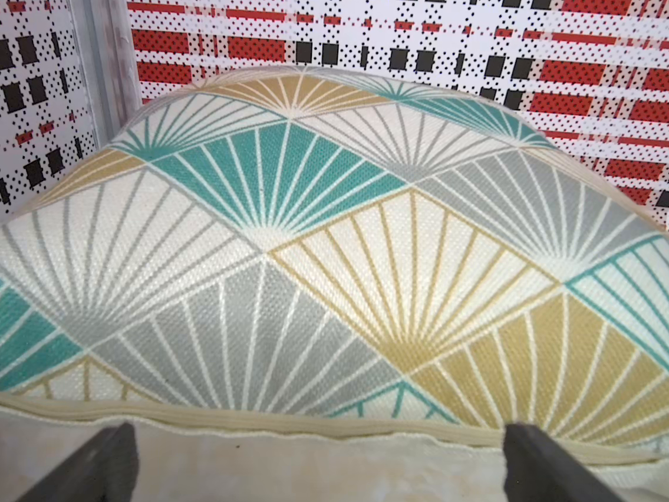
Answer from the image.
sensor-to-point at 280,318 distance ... 158 millimetres
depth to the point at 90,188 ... 168 millimetres
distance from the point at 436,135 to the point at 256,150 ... 97 millimetres
